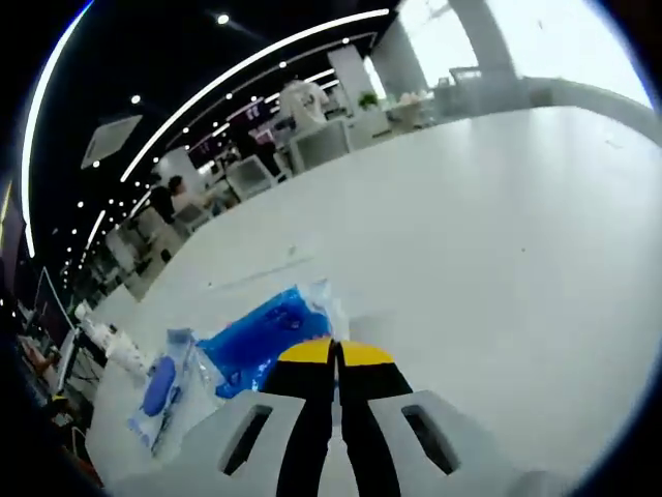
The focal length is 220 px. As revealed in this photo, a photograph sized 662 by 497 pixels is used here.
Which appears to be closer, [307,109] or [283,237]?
[283,237]

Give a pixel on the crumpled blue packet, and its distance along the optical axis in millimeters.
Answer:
[259,337], 145 millimeters

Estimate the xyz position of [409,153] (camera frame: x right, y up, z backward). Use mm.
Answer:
(201, 246, -539)

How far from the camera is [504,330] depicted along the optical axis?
0.404 ft

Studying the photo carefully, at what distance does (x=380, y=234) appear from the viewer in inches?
11.68

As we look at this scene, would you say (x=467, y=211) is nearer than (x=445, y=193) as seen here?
Yes

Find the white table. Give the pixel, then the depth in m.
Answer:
[497, 238], 0.196 m

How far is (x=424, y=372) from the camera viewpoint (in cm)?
13.3

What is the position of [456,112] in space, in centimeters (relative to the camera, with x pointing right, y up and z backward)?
(117.8, 128.2, -161.1)

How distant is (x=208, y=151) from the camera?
8.881 ft

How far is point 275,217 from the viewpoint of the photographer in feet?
1.772

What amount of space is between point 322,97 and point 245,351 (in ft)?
8.297

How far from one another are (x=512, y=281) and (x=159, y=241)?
5.342 m

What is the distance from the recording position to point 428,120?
193.8cm

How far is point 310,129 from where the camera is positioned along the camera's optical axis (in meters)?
1.255

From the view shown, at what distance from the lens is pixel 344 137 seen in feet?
4.571

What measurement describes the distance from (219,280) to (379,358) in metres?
0.399

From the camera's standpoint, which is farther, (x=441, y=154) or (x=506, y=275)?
(x=441, y=154)

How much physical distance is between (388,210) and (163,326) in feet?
1.672
